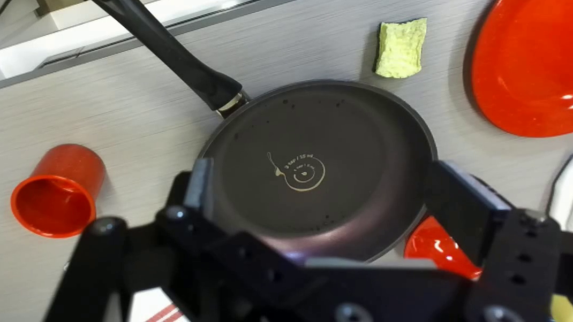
In image terms, the vertical direction the sponge seen at [401, 36] must move to reach the black pan seen at [321, 150] is down.
Looking at the image, the black pan seen at [321, 150] is positioned relative to the red plate seen at [530, 51] in this vertical direction: down.
Which way the sponge seen at [401, 36] moves to reach the red plate seen at [530, 51], left or right in the image: right.
In this photo, the way the red plate seen at [530, 51] must go, left or right, to reach the black pan seen at [321, 150] is left.
